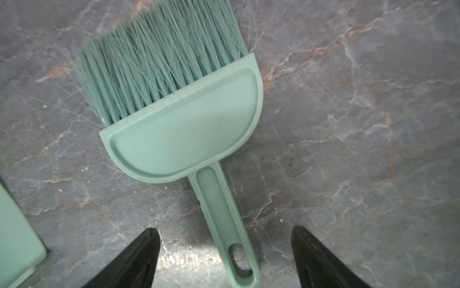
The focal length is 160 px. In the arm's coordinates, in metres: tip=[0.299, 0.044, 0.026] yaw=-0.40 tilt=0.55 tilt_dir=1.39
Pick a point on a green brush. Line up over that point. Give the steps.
Green brush: at (183, 119)
Spot straight below the gripper: (226, 222)
Gap right in the image ~ -0.030 m
Gap up in the image ~ 0.068 m
Image right, in the arm's axes = (cos(yaw), sin(yaw)) = (cos(-0.40), sin(-0.40)) = (0.921, -0.389)
Image up, in the arm's axes = (-sin(yaw), cos(yaw)) = (0.389, 0.921)
Move = gap right * image right + gap up * image up = -0.030 * (0.921, -0.389) + 0.068 * (0.389, 0.921) = (-0.001, 0.074) m
Target = tip + move = (0.299, 0.044) + (-0.001, 0.074) = (0.298, 0.118) m
Distance to move = sqrt((-0.001)**2 + 0.074**2) = 0.074 m
Lined up already (within 0.02 m)? 0.074 >= 0.02, so no
